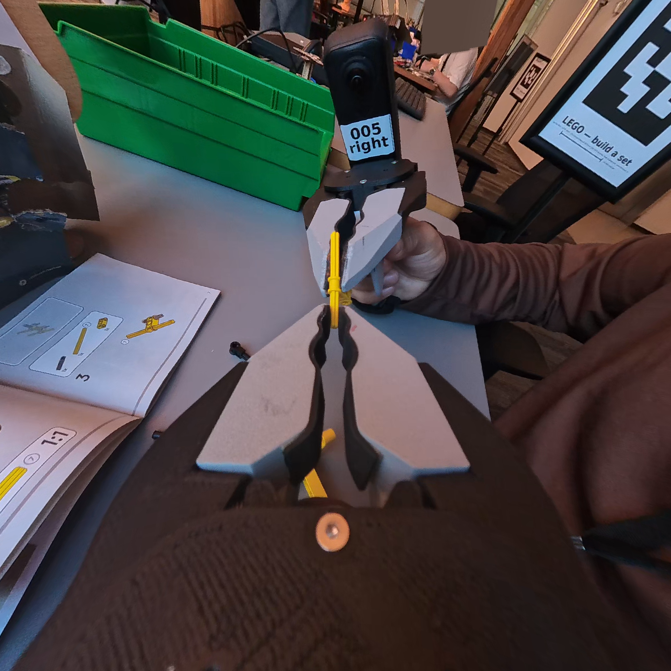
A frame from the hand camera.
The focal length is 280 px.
1. what is distance of the open white paper instruction booklet at pixel (91,337) to the camera
A rough figure will do.
Approximately 189 millimetres.
2. Give an estimate of the distance between the open white paper instruction booklet at pixel (91,337) and the small yellow plastic connector block at pixel (341,297). A rough figure will do.
Approximately 172 millimetres.
3. Give me the depth of the small yellow plastic connector block at pixel (341,297). A rough figure will do.
Approximately 157 millimetres.
4. distance from camera to the spot at (99,357)? A rough figure will do.
Approximately 182 millimetres.
5. Tell me which of the grey table at pixel (203,236) and the spot at (1,45) sits nearer to the lens.
The spot at (1,45).
6. What's the range from the camera to the long yellow plastic axle at pixel (334,261)? A rough figure will do.
Approximately 151 millimetres.
7. Find the depth of the spot at (499,124). A rough figure will do.
Approximately 3913 millimetres.
8. Of the spot at (510,178) and the spot at (188,343), which one is farther from the camera?
The spot at (510,178).
